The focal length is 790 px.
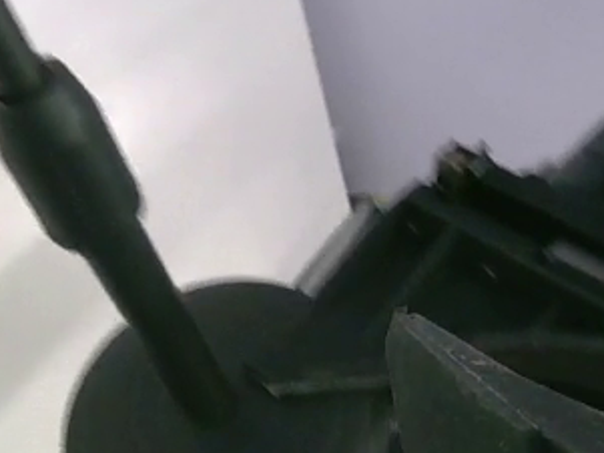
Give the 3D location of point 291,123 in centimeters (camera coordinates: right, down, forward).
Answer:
(-1.0, -9.0, 69.4)

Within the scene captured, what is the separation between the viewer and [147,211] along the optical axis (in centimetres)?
51.2

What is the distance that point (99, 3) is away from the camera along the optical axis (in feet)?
1.562

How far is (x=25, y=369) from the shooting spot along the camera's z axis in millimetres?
415

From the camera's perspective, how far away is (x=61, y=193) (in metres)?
0.163

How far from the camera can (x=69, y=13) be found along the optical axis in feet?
1.484

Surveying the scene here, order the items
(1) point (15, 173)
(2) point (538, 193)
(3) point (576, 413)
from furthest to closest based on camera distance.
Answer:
(2) point (538, 193) → (1) point (15, 173) → (3) point (576, 413)

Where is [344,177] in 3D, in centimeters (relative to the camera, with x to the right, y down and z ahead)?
(4.2, -5.2, 83.9)

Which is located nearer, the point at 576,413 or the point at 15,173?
the point at 576,413

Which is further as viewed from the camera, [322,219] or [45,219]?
[322,219]

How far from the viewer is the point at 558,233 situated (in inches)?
9.97

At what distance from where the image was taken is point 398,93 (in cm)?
77.0

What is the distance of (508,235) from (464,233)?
1.3 centimetres

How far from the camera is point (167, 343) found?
8.38 inches

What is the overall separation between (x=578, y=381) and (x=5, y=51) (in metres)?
0.183

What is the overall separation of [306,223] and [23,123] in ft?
1.869

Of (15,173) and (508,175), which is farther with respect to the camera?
(508,175)

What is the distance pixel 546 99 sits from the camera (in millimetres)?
721

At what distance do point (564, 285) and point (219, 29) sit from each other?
41.8 cm

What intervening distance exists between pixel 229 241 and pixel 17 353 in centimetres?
22.2

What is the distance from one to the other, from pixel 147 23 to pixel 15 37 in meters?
0.393

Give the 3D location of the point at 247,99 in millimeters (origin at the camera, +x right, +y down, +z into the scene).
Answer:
(-44, -102, 629)

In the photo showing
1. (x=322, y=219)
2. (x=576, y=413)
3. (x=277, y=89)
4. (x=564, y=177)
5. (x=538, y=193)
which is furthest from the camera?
(x=322, y=219)
